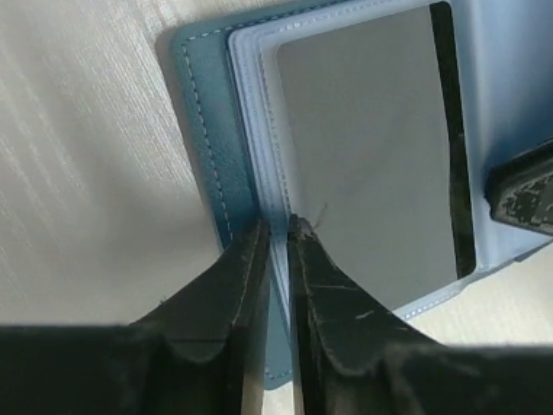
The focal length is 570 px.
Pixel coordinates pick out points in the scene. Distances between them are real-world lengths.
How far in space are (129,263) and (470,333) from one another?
0.405 feet

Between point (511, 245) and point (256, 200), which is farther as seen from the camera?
point (511, 245)

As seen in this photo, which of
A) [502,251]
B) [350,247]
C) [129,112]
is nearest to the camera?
[129,112]

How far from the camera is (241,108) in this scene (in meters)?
0.135

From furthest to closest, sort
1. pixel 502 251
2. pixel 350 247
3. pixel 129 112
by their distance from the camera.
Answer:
pixel 502 251
pixel 350 247
pixel 129 112

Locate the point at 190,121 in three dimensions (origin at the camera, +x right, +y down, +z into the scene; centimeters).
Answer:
(-2.1, -2.1, 13.5)

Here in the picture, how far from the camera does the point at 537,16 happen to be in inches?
6.51

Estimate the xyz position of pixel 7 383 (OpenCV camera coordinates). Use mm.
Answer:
(-16, 10, 33)

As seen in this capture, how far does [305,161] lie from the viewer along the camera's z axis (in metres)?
0.145

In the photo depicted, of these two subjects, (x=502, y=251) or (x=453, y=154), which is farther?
(x=502, y=251)

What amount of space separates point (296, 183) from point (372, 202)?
2.4 cm

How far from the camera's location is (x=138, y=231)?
13.6cm

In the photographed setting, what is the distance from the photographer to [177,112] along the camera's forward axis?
0.442ft

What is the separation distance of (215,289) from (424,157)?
0.283 ft

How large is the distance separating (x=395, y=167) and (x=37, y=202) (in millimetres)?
92

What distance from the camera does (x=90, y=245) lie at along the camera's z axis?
0.436 feet

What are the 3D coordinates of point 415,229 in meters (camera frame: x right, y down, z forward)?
(0.040, 0.006, 0.165)

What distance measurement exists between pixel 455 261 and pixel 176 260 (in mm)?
86

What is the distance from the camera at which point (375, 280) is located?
164mm

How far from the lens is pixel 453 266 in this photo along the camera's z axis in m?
0.176

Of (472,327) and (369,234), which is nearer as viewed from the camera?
(369,234)

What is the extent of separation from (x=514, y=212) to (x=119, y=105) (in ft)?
0.378

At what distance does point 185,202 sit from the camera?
14.0 centimetres
